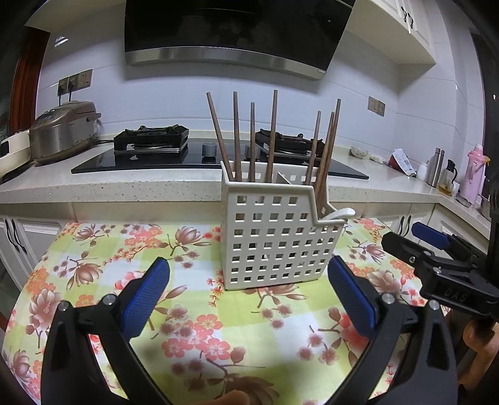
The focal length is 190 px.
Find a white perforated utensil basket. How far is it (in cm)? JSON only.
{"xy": [274, 239], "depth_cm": 20.3}
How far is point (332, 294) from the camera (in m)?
0.235
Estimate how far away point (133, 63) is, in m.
0.545
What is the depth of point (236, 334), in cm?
17.5
